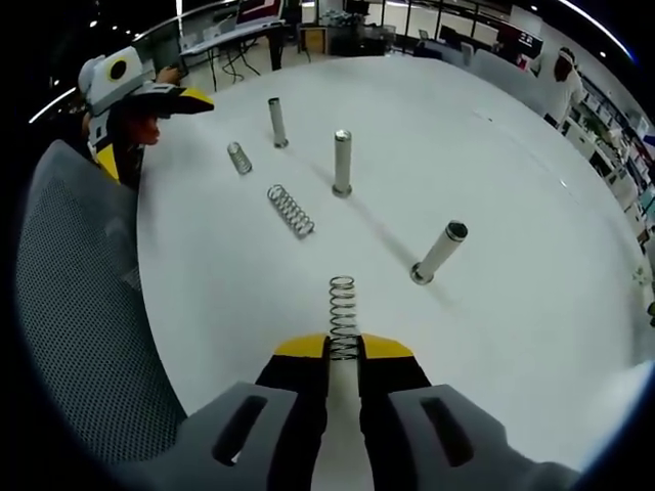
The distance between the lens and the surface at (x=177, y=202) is 7.4 inches.
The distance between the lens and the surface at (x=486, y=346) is 4.5 inches.
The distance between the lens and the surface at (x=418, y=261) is 6.0 inches.
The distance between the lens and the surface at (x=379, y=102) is 11.9 inches.
